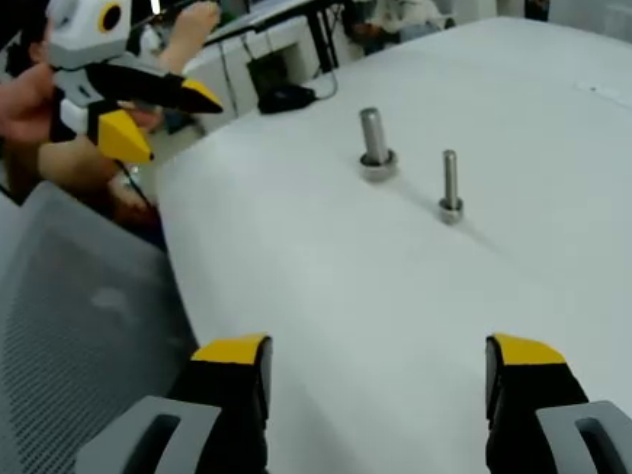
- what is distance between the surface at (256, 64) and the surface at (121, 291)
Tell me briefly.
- Roughly 254.1 cm.
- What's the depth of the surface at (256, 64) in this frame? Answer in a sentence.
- The depth is 228.0 cm.
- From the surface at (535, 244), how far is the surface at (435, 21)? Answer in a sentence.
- I get 235.6 cm.
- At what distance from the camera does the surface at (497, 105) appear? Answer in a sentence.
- That's 32.5 cm.
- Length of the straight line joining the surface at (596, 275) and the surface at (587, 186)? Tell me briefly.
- Best guess: 10.1 cm.
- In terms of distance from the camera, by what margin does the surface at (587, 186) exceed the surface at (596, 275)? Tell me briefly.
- Roughly 4.8 cm farther from the camera.
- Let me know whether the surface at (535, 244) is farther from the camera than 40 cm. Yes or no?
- No.
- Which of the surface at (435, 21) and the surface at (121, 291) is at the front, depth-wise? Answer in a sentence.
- Pretty sure it's the surface at (121, 291).
